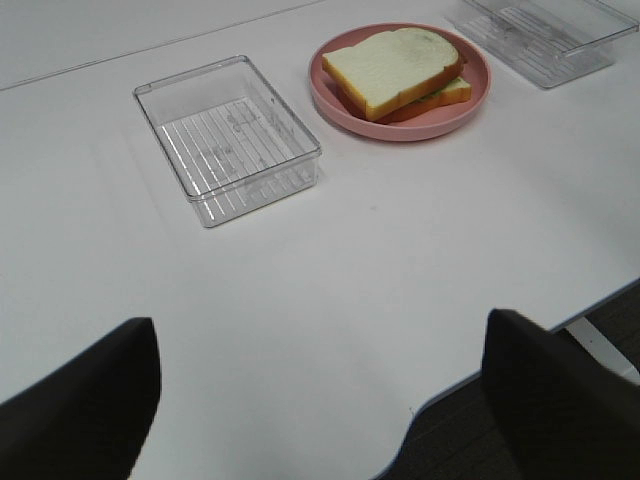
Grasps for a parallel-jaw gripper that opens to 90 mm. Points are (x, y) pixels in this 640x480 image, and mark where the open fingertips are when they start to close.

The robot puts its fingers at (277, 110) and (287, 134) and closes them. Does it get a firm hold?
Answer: No

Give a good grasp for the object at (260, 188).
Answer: [[143, 163], [183, 147]]

